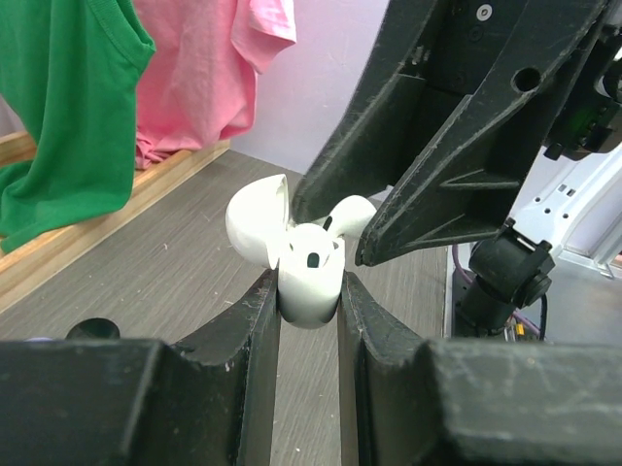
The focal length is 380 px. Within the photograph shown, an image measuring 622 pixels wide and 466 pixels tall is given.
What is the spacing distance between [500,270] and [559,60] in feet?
1.20

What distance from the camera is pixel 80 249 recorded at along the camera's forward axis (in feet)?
1.56

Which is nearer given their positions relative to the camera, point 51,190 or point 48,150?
point 48,150

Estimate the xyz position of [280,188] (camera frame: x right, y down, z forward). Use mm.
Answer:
(-10, -15, 128)

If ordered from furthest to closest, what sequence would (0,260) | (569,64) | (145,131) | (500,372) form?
(145,131) → (0,260) → (569,64) → (500,372)

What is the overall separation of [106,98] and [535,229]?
49.2 centimetres

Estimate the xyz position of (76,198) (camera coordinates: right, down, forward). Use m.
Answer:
(-0.299, -0.046, 0.480)

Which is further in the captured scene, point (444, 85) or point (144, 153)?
point (144, 153)

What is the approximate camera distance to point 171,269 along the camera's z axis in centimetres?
49.6

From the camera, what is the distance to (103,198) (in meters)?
0.48

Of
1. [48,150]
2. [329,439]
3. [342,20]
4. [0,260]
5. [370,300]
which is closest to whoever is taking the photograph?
[370,300]

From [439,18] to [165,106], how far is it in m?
0.61

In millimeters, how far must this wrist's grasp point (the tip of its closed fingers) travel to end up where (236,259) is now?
401

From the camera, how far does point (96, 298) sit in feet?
1.43

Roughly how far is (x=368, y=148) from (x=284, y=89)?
642 mm

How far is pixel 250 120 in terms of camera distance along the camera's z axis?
673 mm

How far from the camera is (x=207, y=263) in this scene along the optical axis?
51.9 cm

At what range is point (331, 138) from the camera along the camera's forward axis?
140mm

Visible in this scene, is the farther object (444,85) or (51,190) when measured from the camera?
(51,190)

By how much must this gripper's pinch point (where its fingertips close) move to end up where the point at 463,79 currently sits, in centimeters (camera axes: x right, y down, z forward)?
(6.5, -8.1, 0.7)

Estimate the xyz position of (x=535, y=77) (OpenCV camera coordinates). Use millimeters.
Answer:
(74, -52, 124)

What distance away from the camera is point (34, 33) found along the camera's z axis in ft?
1.27

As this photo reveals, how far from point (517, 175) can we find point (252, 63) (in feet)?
1.56

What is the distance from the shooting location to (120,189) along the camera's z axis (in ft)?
1.56

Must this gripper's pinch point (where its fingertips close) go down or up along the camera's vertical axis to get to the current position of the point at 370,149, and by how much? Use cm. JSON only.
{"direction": "up", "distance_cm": 5.1}

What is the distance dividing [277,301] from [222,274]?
1.323ft

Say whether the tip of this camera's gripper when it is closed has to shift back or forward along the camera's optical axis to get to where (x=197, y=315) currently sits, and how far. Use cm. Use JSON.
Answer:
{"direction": "forward", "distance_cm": 29.8}
